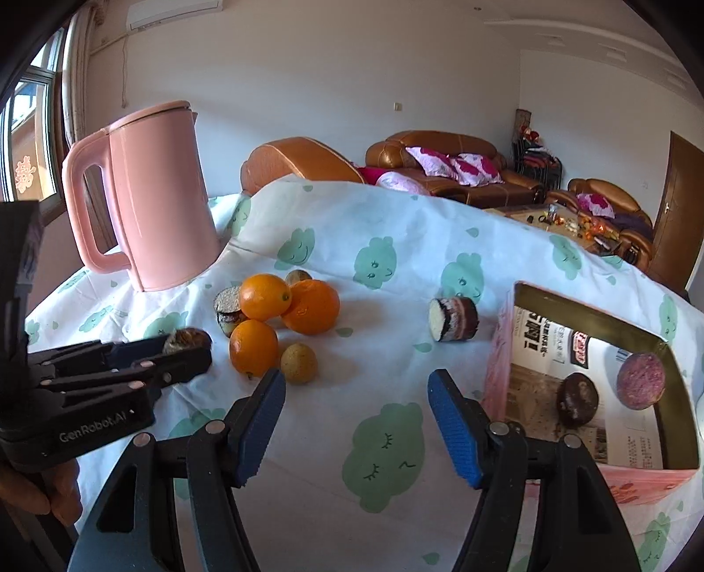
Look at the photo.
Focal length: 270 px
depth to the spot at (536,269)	22.4 cm
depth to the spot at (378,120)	219.9 cm
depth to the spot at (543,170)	266.4 cm
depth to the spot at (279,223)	31.7 cm
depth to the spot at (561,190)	243.0 cm
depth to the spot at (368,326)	21.7 cm
